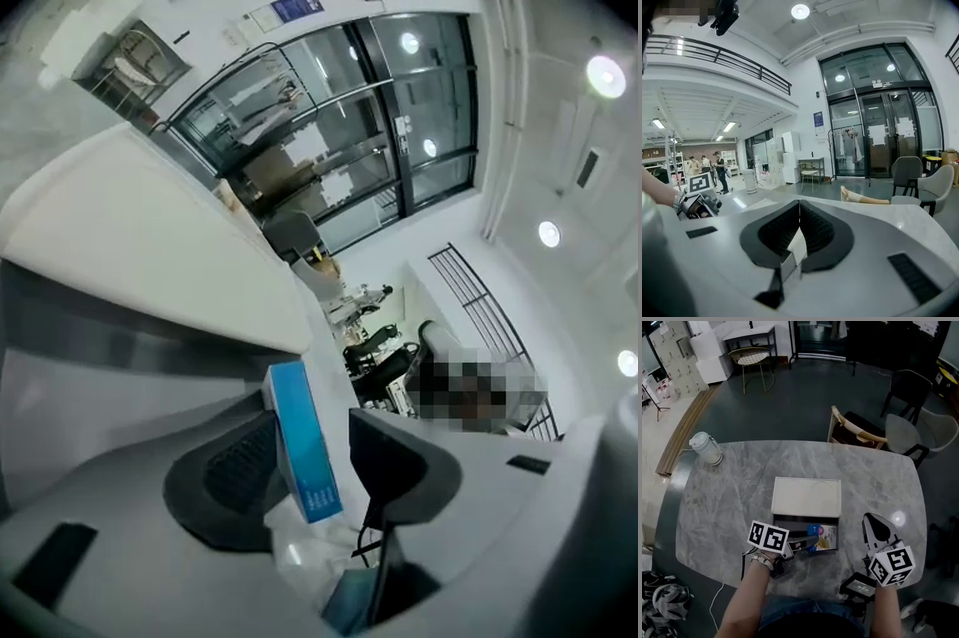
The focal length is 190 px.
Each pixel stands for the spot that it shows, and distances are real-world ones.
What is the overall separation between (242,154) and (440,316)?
184.51 inches

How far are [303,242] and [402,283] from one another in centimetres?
446.9

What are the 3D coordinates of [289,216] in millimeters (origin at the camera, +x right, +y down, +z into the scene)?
(-219, -781, 1311)

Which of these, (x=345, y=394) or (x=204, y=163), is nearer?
(x=345, y=394)

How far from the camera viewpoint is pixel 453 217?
3.326m

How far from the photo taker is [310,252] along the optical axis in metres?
3.302

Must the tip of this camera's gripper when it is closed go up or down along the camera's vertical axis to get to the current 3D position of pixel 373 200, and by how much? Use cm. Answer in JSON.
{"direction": "up", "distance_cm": 222.0}

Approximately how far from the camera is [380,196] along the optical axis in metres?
3.010

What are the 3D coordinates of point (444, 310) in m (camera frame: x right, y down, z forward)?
(2.742, -0.178, 3.697)

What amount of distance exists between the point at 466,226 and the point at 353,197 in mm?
3102

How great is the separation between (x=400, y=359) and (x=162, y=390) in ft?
4.296

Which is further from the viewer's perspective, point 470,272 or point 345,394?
point 470,272

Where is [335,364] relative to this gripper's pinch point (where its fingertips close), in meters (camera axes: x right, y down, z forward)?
(0.044, 0.079, 0.428)

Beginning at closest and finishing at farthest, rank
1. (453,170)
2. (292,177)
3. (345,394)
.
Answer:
(345,394) < (292,177) < (453,170)

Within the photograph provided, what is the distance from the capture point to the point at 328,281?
4.244ft

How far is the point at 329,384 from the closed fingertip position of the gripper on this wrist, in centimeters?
32.6

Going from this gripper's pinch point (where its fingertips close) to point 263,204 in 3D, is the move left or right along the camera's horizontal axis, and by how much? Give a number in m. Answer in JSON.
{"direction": "left", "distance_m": 0.848}

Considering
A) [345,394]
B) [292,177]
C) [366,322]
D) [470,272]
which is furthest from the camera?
[366,322]

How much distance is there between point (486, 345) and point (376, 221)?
3.405 metres

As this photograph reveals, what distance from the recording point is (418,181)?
112.67 inches

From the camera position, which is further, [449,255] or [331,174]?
[449,255]

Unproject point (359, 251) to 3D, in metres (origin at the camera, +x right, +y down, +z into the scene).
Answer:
(0.821, -1.375, 3.641)

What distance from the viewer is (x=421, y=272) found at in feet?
13.636

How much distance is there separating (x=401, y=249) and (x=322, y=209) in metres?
2.033

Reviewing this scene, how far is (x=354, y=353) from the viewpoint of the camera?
7.784ft

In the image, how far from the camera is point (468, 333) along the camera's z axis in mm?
3344

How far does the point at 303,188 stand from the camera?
8.179ft
